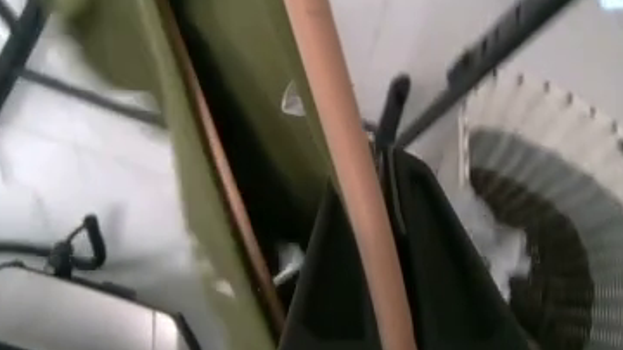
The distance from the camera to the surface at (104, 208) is 105 cm.
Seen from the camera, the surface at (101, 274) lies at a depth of 102 cm.
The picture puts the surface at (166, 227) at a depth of 106 cm.
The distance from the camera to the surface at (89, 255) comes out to 103 cm.
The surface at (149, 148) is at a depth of 108 cm.
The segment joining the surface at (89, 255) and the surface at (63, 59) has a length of 38 cm.
